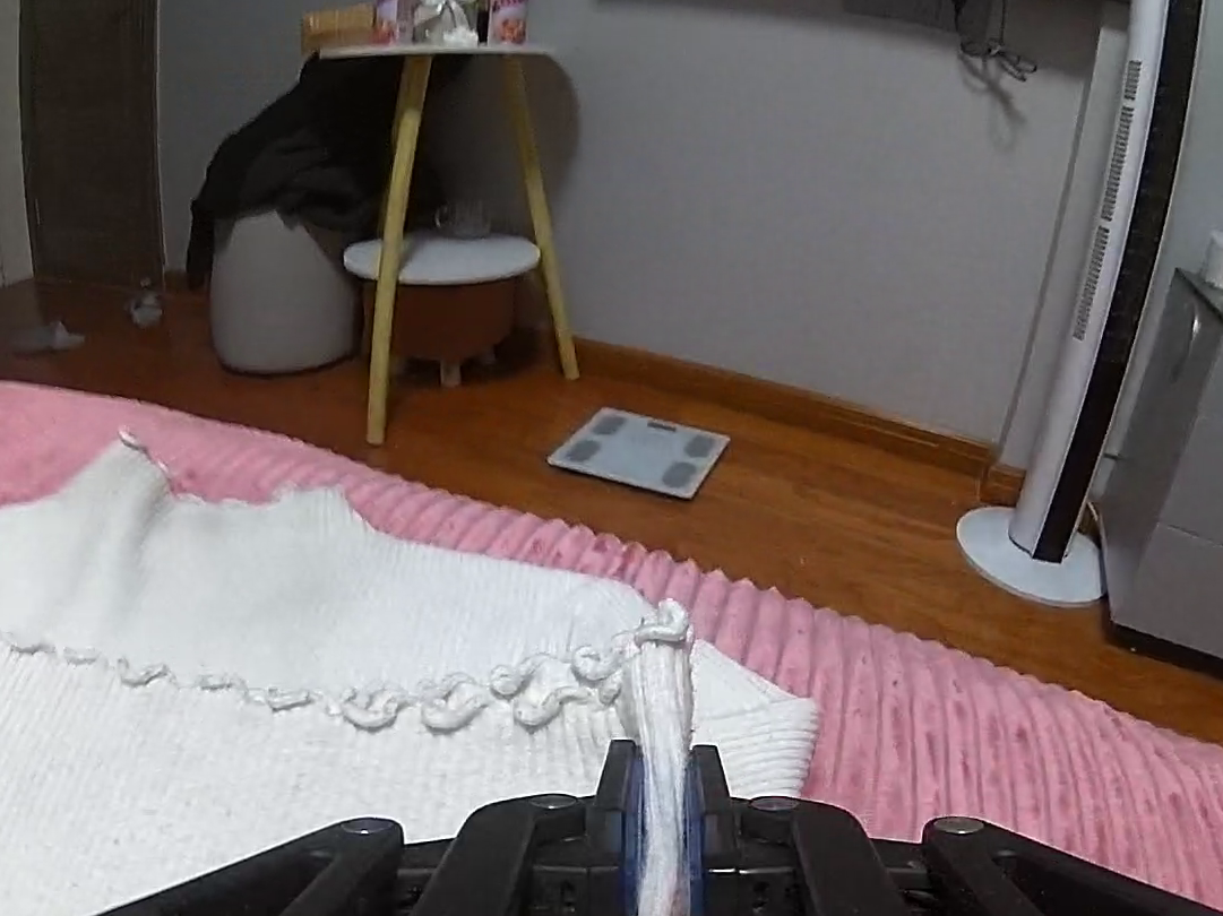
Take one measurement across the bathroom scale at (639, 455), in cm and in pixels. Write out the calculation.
Actual size ≈ 27.3 cm
Opposite edges: (570, 435), (711, 470)
Size in pixels = sqrt((711 - 570)^2 + (470 - 435)^2) = 145 px
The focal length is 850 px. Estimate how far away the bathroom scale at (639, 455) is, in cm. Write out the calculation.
Distance from the camera = focal length * actual size / size in pixels = 850 * 27.3 / 145 = 160.0 cm
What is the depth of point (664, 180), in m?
1.560
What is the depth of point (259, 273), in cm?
154.4
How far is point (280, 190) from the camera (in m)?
1.458
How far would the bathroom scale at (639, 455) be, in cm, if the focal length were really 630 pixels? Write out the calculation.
Distance from the camera = focal length * actual size / size in pixels = 630 * 27.3 / 145 = 118.6 cm
